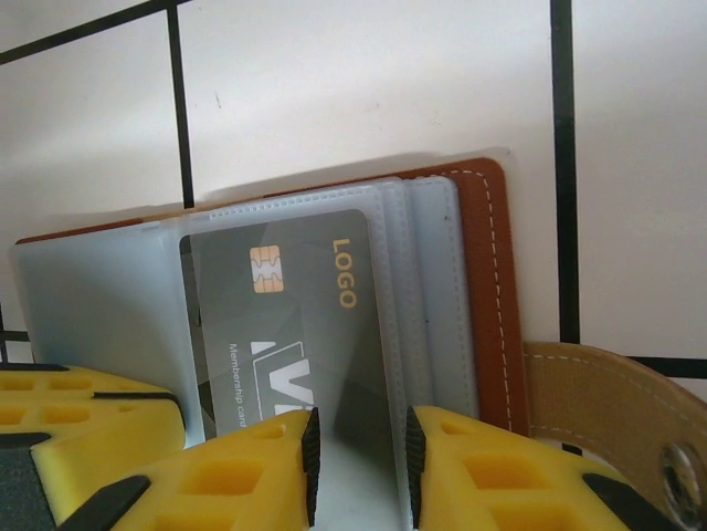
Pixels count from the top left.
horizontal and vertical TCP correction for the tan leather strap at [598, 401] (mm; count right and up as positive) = (+47, +10)
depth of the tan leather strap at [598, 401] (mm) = 87
